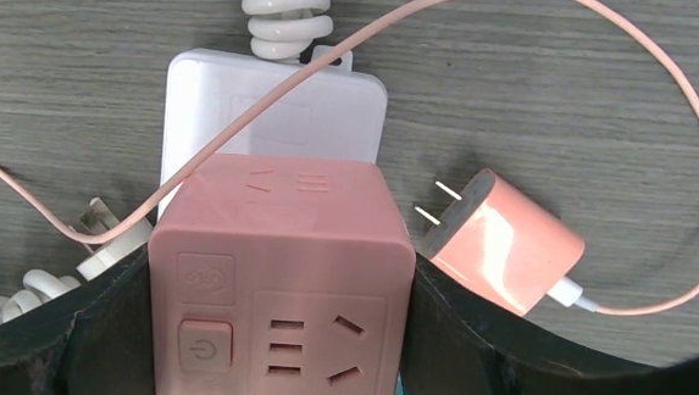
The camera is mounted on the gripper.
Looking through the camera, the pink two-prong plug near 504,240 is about 20.1 cm away.
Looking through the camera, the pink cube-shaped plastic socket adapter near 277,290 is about 11.2 cm away.
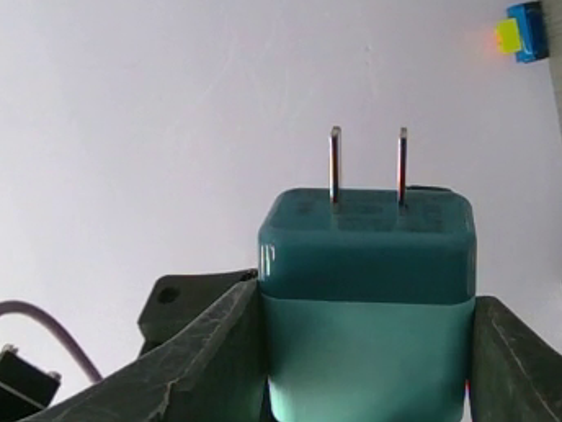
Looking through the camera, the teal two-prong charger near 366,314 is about 13.0 cm away.
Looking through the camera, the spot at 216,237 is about 76.8 cm away.
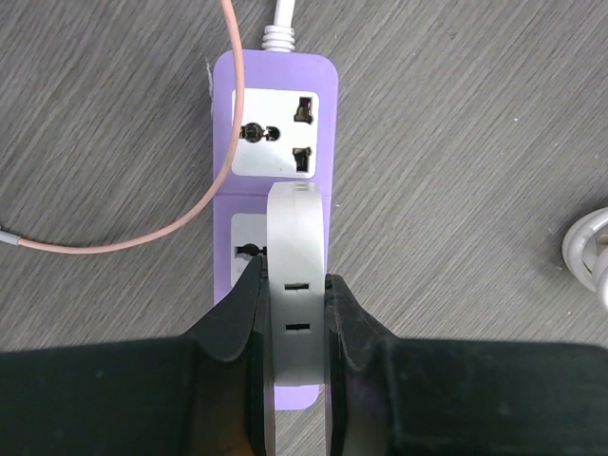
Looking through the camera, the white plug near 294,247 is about 11.5 cm away.
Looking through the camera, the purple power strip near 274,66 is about 15.6 cm away.
